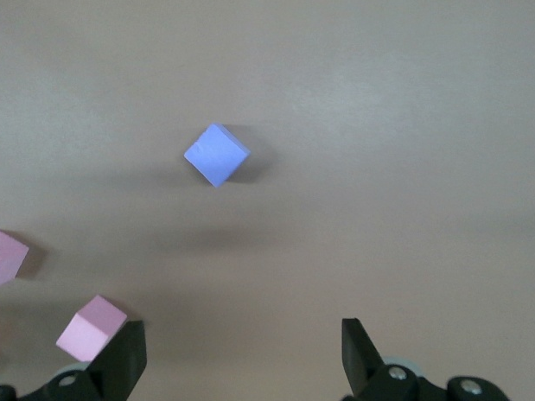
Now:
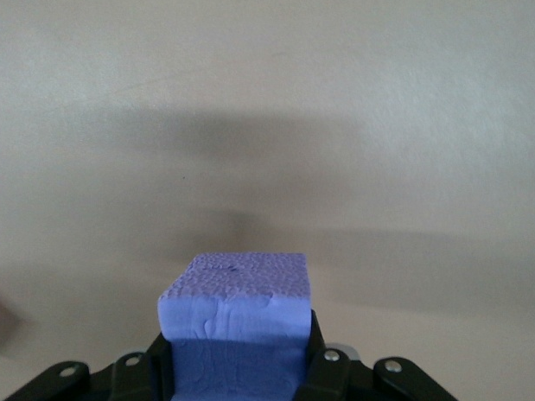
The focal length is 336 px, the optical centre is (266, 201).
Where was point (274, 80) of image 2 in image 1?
[183, 76]
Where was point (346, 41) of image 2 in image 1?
[215, 51]
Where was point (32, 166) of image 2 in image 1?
[50, 146]
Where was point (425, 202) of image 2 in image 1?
[271, 128]
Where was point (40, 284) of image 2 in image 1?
[61, 222]
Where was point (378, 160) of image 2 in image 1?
[243, 109]
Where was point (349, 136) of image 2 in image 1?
[226, 99]
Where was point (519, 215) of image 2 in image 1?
[317, 127]
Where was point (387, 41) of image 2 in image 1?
[235, 49]
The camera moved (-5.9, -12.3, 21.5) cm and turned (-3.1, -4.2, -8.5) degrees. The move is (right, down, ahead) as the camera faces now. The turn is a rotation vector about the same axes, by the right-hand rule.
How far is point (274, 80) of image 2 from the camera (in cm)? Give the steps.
Same point in image 1: (183, 76)
Lens distortion: small
Without the rotation = (183, 76) rotated by (3.1, 4.2, 8.5) degrees = (228, 47)
Disparity in x = 228 - 274 = -46 px
Pixels from centre = 228 - 266 = -38 px
Depth = (focal length * move right - pixels from centre * move ahead) / disparity = (336 * (-5.9) - (-38) * 21.5) / (-46) = (-1982.4 - (-817)) / (-46) = -1165.4 / (-46) = 25.3 cm
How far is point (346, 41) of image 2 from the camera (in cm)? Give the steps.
Same point in image 1: (215, 51)
Lens distortion: small
Without the rotation = (215, 51) rotated by (3.1, 4.2, 8.5) degrees = (263, 25)
Disparity in x = 263 - 346 = -83 px
Pixels from centre = 263 - 266 = -3 px
Depth = (focal length * move right - pixels from centre * move ahead) / disparity = (336 * (-5.9) - (-3) * 21.5) / (-83) = (-1982.4 - (-64.5)) / (-83) = -1917.9 / (-83) = 23.1 cm
